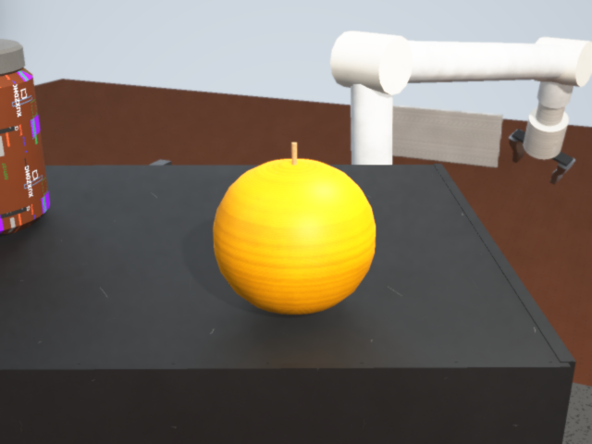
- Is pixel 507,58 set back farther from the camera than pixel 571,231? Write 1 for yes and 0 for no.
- 0
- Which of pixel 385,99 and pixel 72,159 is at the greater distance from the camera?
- Pixel 72,159.
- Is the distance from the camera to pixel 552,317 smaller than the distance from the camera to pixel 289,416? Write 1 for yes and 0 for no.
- 0
